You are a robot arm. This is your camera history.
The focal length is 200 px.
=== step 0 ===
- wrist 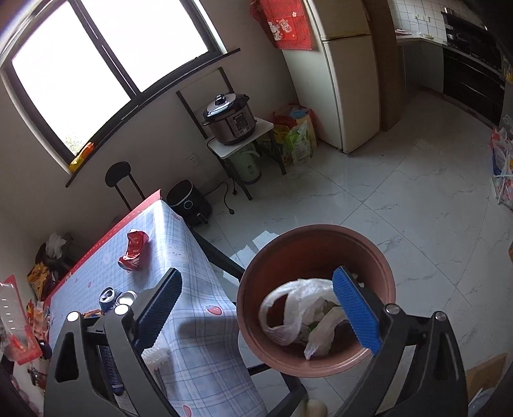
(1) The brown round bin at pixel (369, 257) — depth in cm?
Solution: 28.6 cm.
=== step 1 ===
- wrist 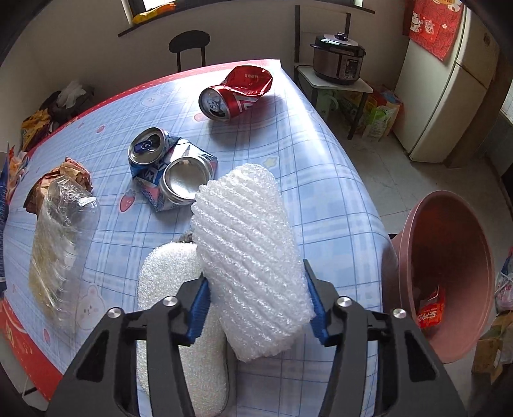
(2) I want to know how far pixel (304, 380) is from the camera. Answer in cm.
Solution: 9.4 cm.
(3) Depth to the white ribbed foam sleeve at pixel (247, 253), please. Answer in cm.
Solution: 9.6 cm.
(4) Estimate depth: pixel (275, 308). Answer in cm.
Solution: 8.3 cm.
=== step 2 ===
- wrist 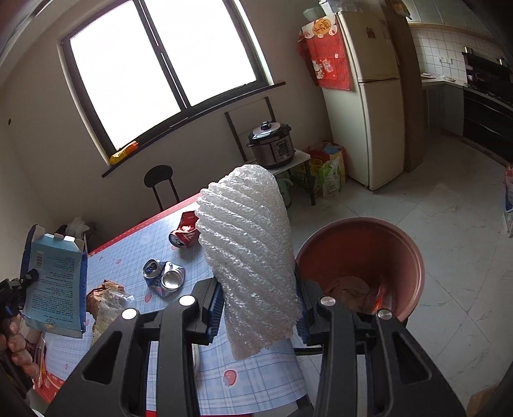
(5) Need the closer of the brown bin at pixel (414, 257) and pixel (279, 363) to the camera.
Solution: Pixel (279, 363).
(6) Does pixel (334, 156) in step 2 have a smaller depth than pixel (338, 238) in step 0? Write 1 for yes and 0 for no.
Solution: 0
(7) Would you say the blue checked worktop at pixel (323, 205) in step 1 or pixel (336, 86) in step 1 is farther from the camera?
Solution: Pixel (336, 86) in step 1.
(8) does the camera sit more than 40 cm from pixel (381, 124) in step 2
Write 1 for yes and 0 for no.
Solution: 1
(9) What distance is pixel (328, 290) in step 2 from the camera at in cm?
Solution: 48.7 cm.
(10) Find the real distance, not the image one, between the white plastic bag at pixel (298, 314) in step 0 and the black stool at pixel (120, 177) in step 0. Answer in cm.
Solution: 123.9 cm.
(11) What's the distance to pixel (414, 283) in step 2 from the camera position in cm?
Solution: 25.1 cm.
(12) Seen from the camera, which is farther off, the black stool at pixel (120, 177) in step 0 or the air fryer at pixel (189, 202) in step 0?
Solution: The air fryer.
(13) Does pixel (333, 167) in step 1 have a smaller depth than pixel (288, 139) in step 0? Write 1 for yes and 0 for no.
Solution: 1
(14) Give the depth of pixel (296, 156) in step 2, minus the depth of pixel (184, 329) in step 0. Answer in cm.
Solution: 107.8 cm.
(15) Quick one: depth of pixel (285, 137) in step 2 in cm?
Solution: 115.4 cm.
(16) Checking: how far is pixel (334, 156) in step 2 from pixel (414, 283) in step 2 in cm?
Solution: 135.7 cm.
